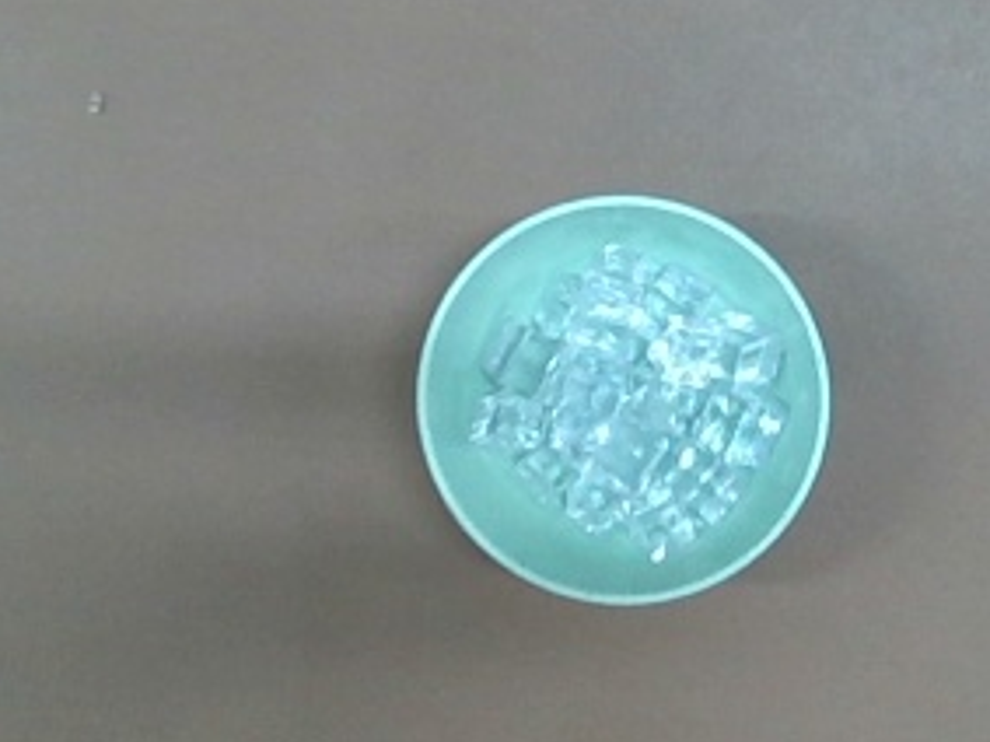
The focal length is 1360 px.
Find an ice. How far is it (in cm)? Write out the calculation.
Pixel: (627, 411)
Endpoints: (518, 318), (751, 479)
Apparent span = sqrt((751 - 518)**2 + (479 - 318)**2) = 283 px
Actual span ~ 9.8 cm
Distance from the camera = focal length * actual span / apparent span = 1360 * 9.8 / 283 = 47.1 cm
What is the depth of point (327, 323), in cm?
49.5
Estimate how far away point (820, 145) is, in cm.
48.2
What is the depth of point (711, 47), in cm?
47.9
